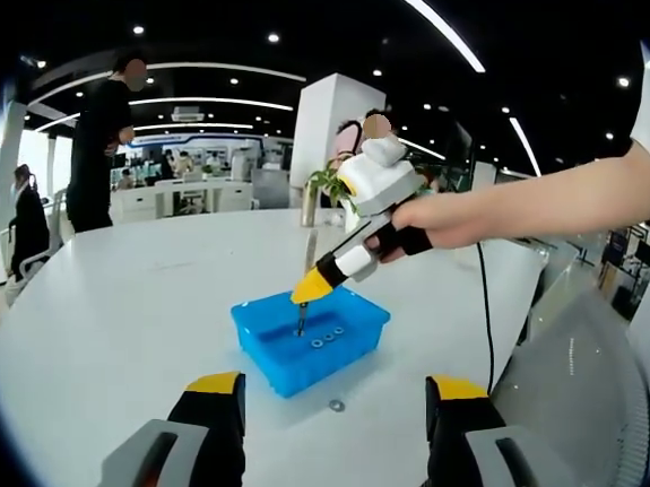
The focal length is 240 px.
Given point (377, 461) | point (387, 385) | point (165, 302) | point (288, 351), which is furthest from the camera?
point (165, 302)

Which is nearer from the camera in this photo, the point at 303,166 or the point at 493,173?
the point at 303,166

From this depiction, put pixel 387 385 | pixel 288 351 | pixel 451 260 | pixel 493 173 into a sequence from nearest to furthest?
pixel 387 385, pixel 288 351, pixel 451 260, pixel 493 173

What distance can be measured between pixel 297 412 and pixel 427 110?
441.0 centimetres

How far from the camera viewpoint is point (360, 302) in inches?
12.99

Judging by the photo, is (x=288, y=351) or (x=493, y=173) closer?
(x=288, y=351)

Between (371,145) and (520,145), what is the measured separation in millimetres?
5118

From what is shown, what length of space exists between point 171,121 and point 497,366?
6.046 meters

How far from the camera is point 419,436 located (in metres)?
0.164

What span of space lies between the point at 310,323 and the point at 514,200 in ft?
1.019

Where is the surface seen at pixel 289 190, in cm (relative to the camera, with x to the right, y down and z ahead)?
(-42.9, -64.9, 284.5)

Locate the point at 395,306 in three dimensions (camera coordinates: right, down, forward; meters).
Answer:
(0.129, 0.116, 0.416)

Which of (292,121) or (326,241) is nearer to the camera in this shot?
(326,241)

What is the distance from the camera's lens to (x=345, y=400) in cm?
21.5

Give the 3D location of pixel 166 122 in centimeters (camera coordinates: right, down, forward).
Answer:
(-355.3, -276.0, 396.9)

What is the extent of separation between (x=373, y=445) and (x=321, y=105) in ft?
11.148

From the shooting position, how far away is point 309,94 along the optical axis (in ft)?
10.046

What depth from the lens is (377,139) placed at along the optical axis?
218 millimetres

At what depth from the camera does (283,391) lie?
0.668 ft

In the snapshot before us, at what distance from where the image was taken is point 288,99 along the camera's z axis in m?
4.006

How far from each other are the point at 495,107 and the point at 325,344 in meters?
3.971

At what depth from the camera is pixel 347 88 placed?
269.6 cm

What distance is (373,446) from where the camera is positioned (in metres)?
0.158
